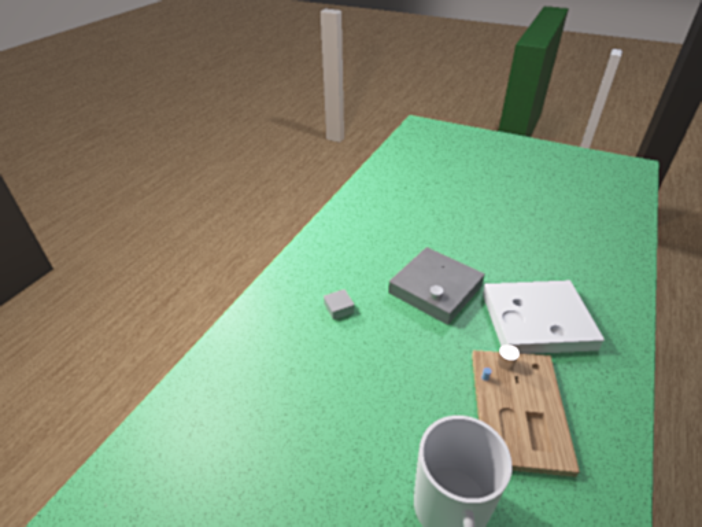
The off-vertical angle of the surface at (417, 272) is 90°.
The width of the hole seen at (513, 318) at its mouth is 3.3 cm.
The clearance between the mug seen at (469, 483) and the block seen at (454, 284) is 22.2 cm.
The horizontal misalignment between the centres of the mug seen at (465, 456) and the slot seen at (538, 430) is 14.2 cm.
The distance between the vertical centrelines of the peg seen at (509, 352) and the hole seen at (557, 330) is 9.6 cm.
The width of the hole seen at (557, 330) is 2.2 cm.
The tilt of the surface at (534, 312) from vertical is 90°.
